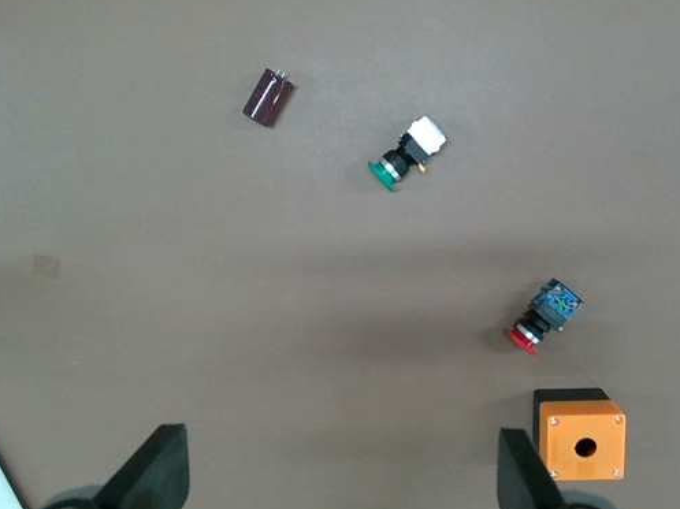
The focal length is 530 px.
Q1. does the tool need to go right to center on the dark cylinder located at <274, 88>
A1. Nope.

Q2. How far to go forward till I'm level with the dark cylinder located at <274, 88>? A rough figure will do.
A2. Around 38 centimeters.

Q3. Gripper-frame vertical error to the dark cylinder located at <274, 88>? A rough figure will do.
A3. Up 17 centimeters.

